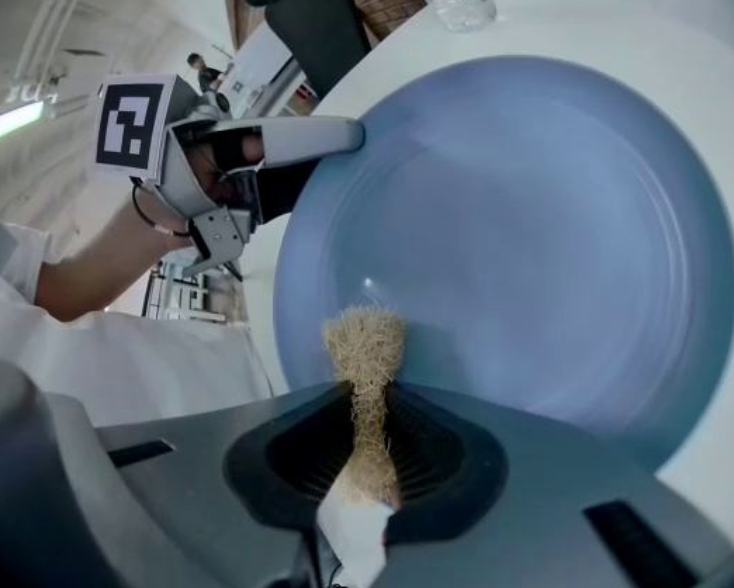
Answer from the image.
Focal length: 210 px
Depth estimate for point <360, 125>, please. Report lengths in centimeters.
Point <360, 125> sits about 12.8 centimeters away.

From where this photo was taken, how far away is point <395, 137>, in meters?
Its depth is about 0.134 meters.

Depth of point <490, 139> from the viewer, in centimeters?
It's roughly 9.9 centimeters from the lens.

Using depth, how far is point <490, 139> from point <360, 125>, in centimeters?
Roughly 9.0 centimeters.

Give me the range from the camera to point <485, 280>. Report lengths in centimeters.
Looks like 9.9 centimeters.

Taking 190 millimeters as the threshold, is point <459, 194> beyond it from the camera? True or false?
False.

